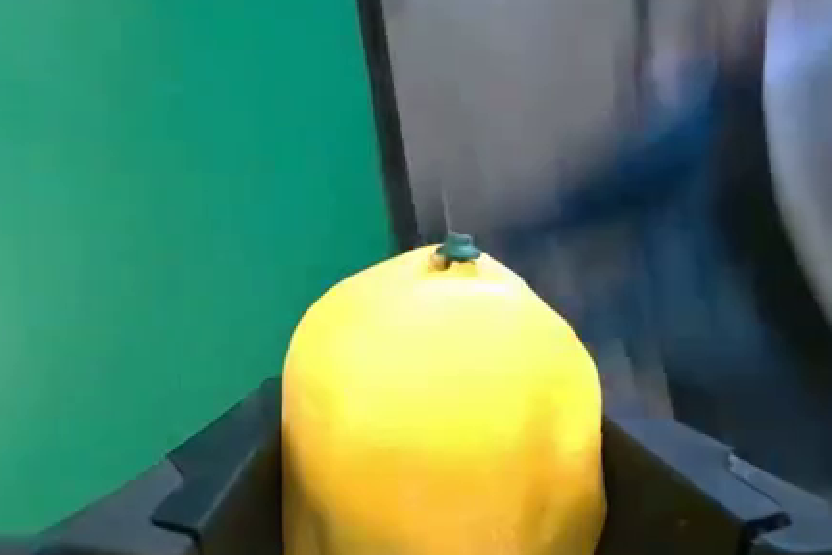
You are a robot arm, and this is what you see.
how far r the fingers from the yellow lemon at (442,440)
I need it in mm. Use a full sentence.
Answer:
Right now, the yellow lemon at (442,440) is 32mm from the gripper tips.
